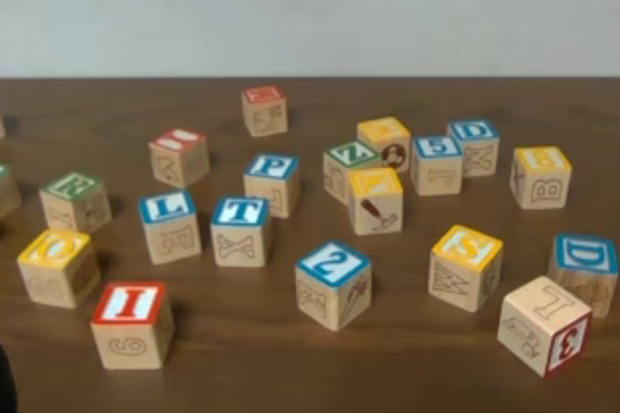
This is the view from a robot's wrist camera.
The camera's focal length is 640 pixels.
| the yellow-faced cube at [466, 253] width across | 1.6 inches |
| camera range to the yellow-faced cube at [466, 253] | 13.5 inches |
